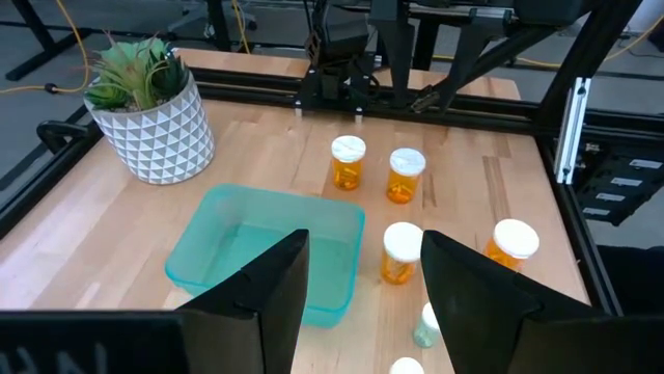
If the gripper's fingertips are the origin and the axes are the camera's (x right, y down, z forward), what are the small bottle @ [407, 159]'s coordinates in centimeters? Answer: (8.3, -6.0, 32.5)
